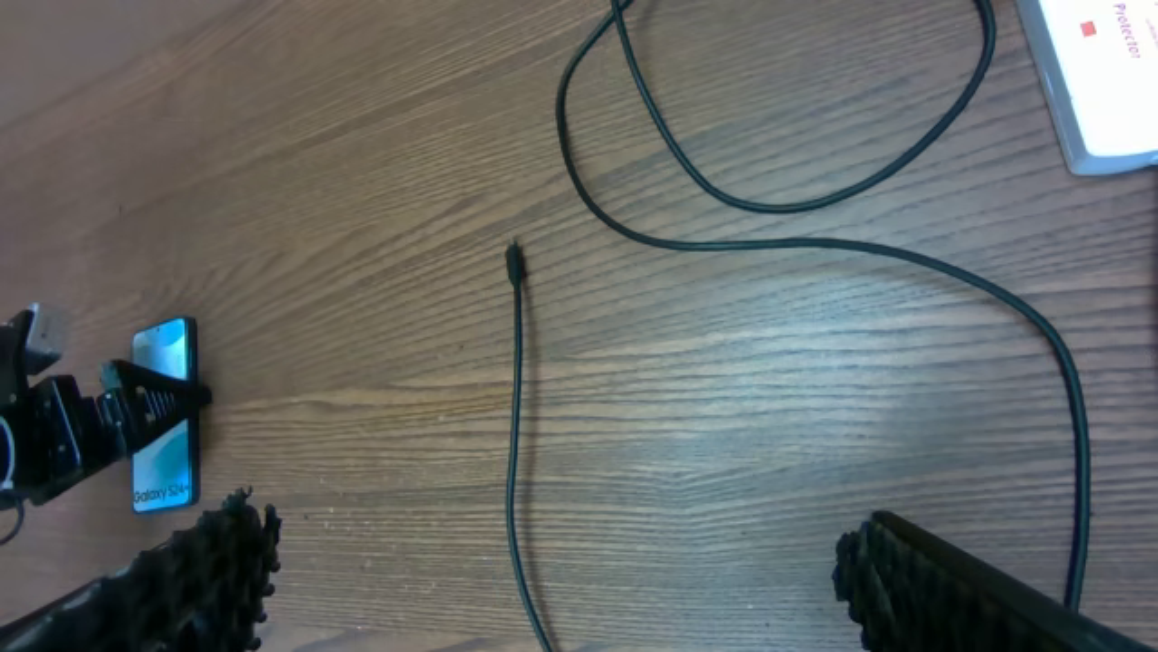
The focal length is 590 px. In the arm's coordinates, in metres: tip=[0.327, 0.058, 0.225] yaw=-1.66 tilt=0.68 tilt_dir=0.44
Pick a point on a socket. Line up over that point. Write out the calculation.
Socket: at (1101, 73)
Where the gripper would land: (745, 451)
Gap right in the picture: about 0.157 m
Gap up in the picture: about 0.166 m
Picture right, in the arm's axes = (cos(yaw), sin(yaw)) = (cos(-1.66), sin(-1.66)) = (-0.089, -0.996)
Picture up, in the arm's axes = (-sin(yaw), cos(yaw)) = (0.996, -0.089)
Move = gap right * picture right + gap up * picture up = 0.157 * (-0.089, -0.996) + 0.166 * (0.996, -0.089) = (0.151, -0.171) m
New position = tip + move = (0.327, 0.058) + (0.151, -0.171) = (0.478, -0.113) m
Length of the move = sqrt(0.151^2 + (-0.171)^2) = 0.228 m
Lined up already (within 0.02 m)? 0.228 >= 0.02, so no
